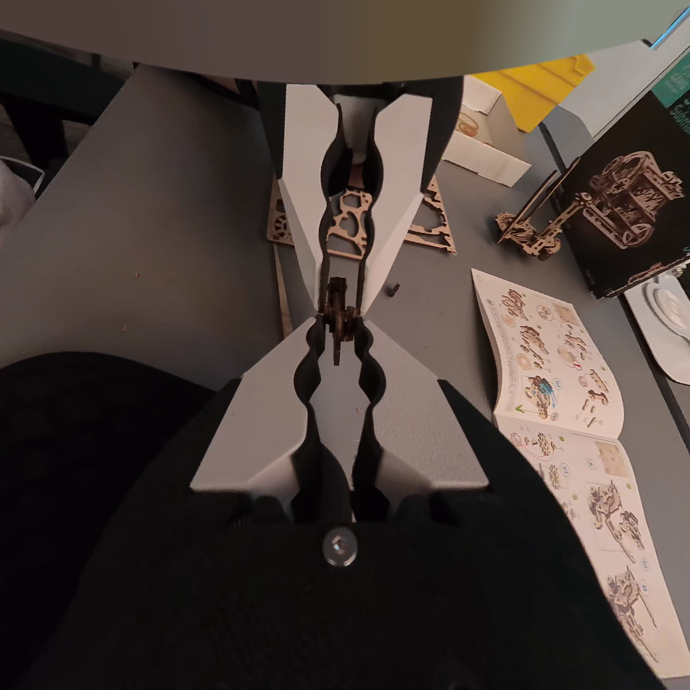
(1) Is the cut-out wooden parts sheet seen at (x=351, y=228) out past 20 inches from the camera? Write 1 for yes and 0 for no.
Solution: 0
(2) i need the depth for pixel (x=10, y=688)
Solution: About 9.2 centimetres
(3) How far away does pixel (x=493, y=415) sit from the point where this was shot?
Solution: About 23.0 centimetres
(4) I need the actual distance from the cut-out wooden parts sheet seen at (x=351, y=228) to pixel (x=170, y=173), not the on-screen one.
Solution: About 14.7 centimetres
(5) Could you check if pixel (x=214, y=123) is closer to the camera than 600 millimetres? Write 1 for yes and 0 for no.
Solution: 1
